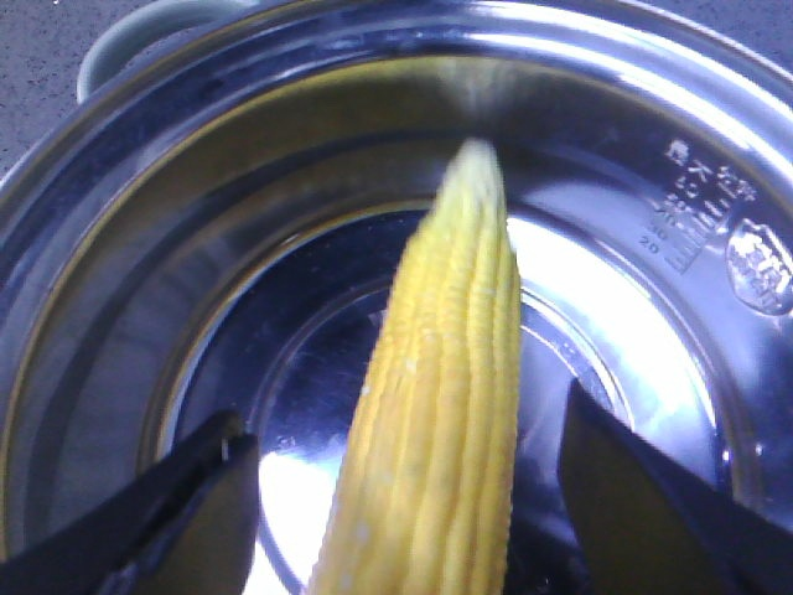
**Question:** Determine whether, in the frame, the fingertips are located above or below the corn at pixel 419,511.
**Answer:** above

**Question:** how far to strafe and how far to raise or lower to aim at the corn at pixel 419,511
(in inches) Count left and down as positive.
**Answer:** -0.1, +0.6

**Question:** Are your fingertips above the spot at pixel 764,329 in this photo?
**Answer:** no

